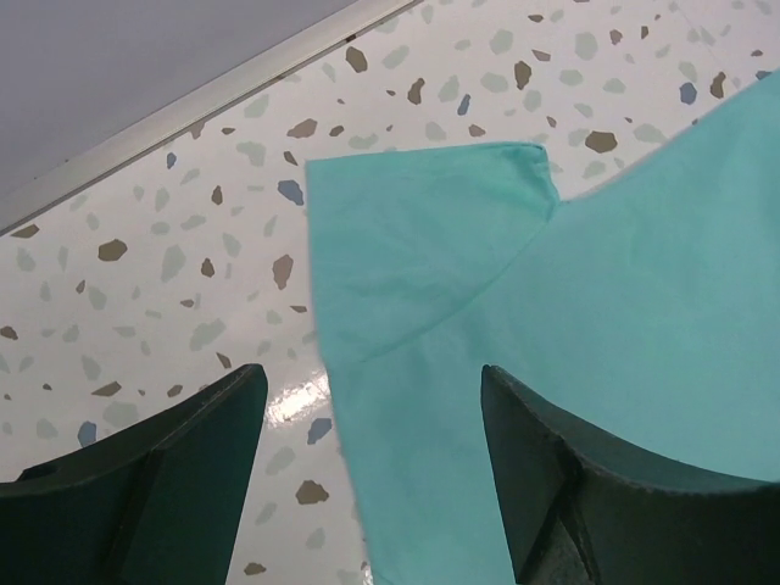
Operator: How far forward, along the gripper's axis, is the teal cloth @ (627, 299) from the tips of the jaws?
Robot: Counting only the direction the gripper points, the teal cloth is ahead of the jaw tips by 12.0 centimetres.
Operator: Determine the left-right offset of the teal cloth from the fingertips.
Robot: The left-right offset of the teal cloth with respect to the end effector is 15.7 centimetres right.
